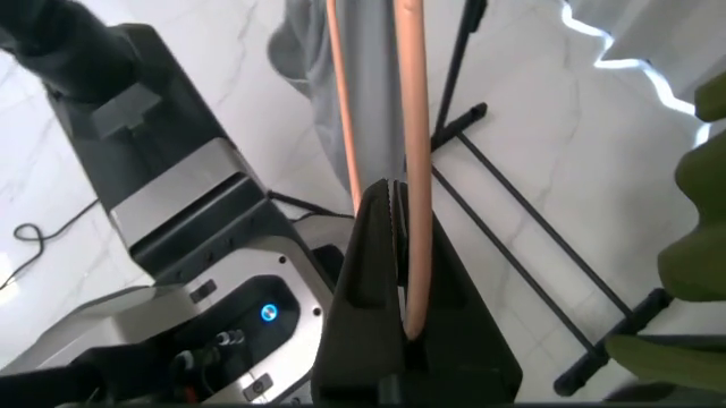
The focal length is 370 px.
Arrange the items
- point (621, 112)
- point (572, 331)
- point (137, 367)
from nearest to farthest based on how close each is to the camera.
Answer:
1. point (137, 367)
2. point (572, 331)
3. point (621, 112)

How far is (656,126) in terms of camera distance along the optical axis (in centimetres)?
112.8

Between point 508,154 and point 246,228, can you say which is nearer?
point 246,228

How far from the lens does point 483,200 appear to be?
1.089 m

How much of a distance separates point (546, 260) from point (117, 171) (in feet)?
3.378

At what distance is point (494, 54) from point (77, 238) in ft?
4.831

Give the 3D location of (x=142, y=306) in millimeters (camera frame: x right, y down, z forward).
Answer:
(-191, 90, 315)

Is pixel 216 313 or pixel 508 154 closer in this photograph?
pixel 216 313

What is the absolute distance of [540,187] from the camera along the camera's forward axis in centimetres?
109.3

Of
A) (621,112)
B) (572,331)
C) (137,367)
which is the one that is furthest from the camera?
(621,112)

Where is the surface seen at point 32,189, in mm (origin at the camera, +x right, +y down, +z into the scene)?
(-1049, -46, 1144)

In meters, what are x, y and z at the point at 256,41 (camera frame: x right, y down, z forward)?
(-0.373, -0.589, 1.307)

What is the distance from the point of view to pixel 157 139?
1.323ft

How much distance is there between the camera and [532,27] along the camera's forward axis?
1275 millimetres

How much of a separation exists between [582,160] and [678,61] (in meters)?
0.414

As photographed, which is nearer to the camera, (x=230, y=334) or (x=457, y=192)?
(x=230, y=334)

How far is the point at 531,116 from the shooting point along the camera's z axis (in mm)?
1171

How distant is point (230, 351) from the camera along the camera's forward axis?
344 mm

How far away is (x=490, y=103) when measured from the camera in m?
1.197

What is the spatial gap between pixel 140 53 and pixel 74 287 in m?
0.939

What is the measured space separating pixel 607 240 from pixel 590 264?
91mm

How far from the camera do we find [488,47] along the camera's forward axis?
126.4cm

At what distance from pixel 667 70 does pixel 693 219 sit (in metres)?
0.477
